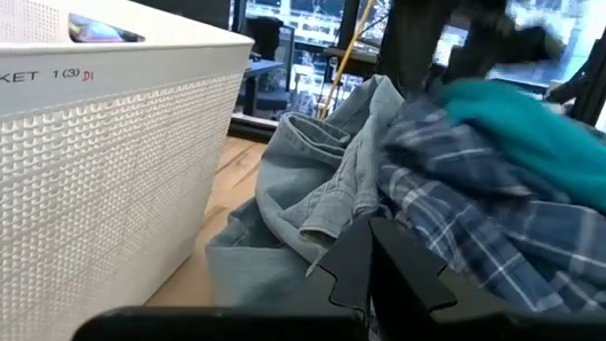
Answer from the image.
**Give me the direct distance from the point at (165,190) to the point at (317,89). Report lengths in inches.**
Estimated: 119.6 inches.

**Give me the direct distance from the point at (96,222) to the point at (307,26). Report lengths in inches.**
Estimated: 124.6 inches.

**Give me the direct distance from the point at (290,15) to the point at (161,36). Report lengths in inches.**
Estimated: 118.7 inches.

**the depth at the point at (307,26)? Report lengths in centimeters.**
311.3 centimeters.

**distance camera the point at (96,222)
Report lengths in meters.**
About 0.202 meters.

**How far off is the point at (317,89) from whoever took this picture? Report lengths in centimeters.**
Looks like 320.9 centimeters.

